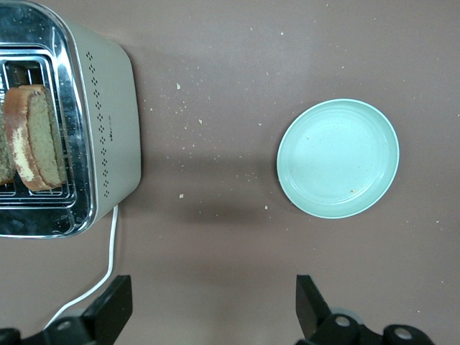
1. To turn away from the bread slice at (x=32, y=132), should the wrist camera pan left or right? Format: JSON
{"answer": "right"}
2. Which border of the frame, left or right, lies furthest from the toaster at (x=85, y=71)? Format: JSON
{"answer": "right"}
